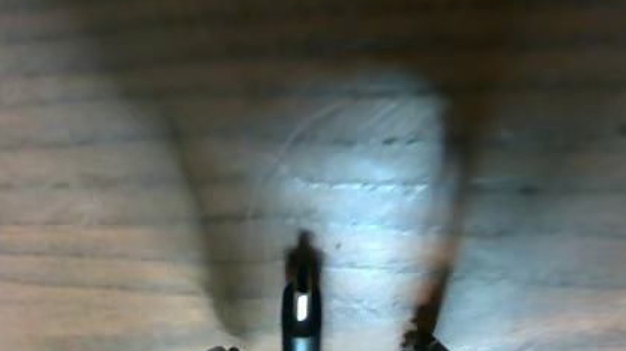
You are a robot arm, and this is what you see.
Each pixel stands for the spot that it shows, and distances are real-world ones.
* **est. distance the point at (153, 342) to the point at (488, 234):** 7.6cm
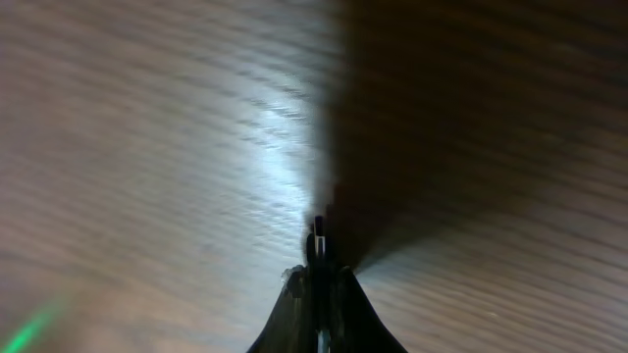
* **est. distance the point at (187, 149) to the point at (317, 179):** 3.6cm
